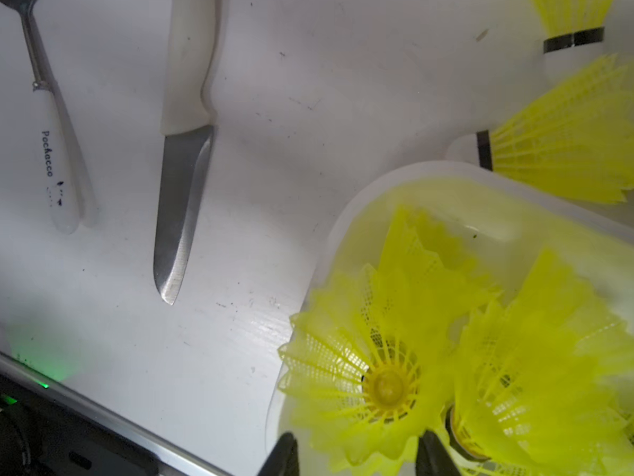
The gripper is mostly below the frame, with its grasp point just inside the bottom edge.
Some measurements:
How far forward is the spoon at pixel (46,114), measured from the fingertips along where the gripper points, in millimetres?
about 150 mm
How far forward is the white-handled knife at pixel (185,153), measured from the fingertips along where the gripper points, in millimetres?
about 145 mm
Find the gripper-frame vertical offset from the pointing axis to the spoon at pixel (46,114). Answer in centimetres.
6.2 cm up
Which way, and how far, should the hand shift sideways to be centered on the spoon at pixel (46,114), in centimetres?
17.5 cm to the left
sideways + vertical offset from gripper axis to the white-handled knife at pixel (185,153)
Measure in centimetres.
9.7 cm to the left / 4.2 cm up
